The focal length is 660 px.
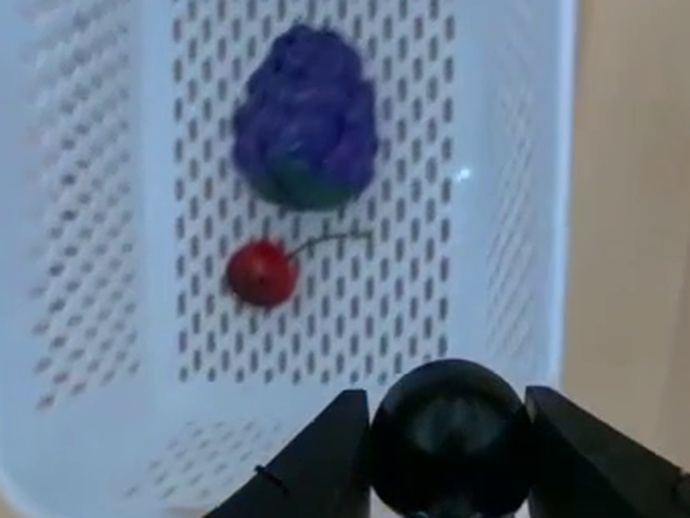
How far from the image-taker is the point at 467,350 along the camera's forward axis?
9.70 inches

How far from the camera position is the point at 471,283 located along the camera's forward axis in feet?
0.805

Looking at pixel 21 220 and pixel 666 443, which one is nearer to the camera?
pixel 21 220

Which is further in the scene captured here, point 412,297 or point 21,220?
point 412,297

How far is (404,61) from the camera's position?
0.800 ft

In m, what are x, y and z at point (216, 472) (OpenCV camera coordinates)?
(-0.041, 0.067, 0.205)

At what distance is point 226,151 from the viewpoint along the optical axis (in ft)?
0.830

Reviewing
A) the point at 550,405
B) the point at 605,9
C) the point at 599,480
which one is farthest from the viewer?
the point at 605,9

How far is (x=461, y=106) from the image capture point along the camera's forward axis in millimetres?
242

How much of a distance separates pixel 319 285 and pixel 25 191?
0.104m

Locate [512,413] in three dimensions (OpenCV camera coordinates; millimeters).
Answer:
(25, 23, 95)

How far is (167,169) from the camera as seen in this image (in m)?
0.257

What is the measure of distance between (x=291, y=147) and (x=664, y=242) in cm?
14.4

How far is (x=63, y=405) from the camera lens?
207 mm

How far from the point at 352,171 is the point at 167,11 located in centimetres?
10.2

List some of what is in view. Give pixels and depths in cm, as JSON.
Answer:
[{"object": "round blackish fruit", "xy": [447, 425], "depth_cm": 9.4}, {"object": "small red fruit", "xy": [262, 275], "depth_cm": 23.6}]

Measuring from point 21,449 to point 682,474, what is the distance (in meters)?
0.177

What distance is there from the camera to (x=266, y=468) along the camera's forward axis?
0.075 m
